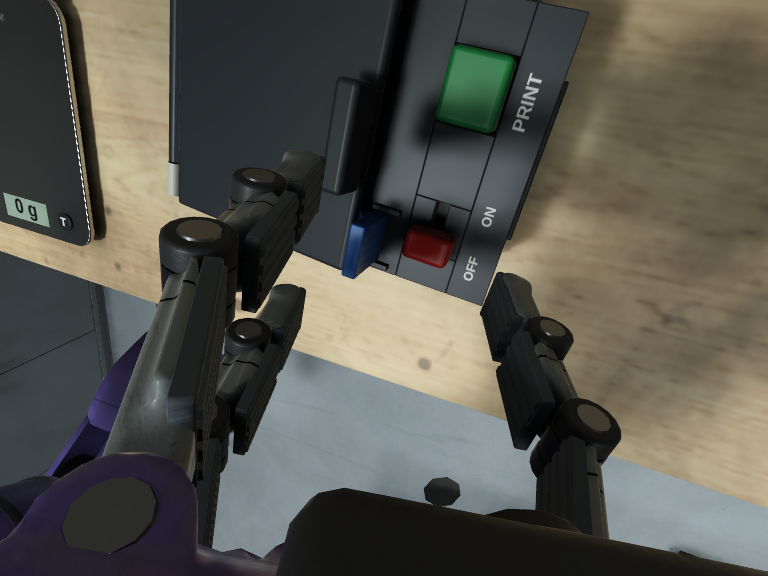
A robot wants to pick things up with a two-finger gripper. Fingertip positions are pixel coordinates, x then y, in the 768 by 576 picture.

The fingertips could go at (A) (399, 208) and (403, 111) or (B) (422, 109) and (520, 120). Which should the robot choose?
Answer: B

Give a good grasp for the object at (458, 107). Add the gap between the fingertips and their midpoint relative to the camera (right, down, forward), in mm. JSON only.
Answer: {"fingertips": [[424, 77], [530, 103]], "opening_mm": 51, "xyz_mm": [42, -90, 200]}

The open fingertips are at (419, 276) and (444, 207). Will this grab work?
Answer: Yes

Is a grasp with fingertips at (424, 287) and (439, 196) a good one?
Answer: Yes

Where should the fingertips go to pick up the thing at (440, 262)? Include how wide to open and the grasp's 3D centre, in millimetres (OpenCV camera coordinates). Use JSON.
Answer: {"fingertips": [[422, 275], [442, 208]], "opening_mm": 39, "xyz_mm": [25, -24, 231]}

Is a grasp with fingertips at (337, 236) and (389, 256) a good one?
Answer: Yes

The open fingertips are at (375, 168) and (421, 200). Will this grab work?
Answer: No

